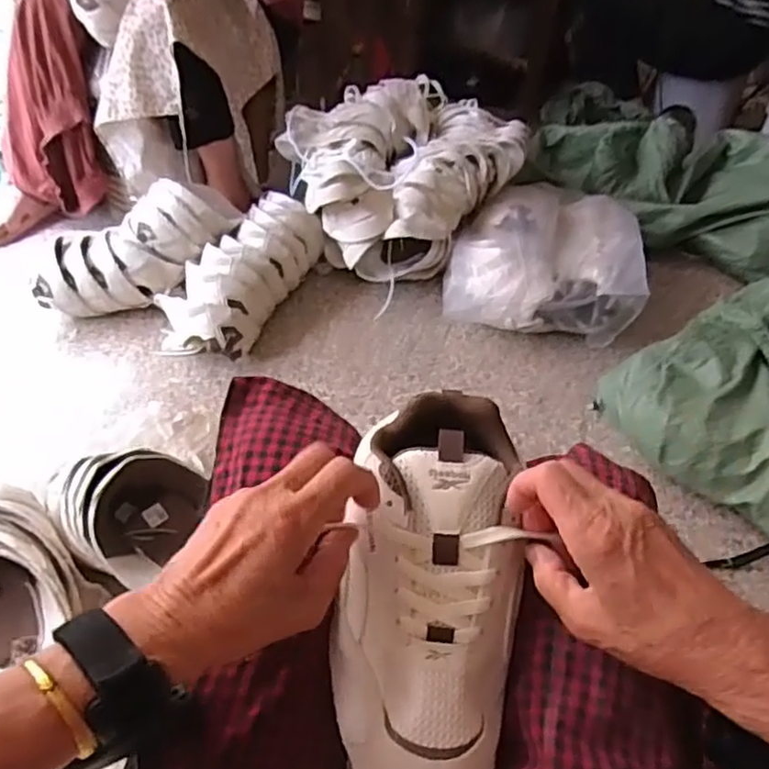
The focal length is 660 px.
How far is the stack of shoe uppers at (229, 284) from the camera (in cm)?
121.2
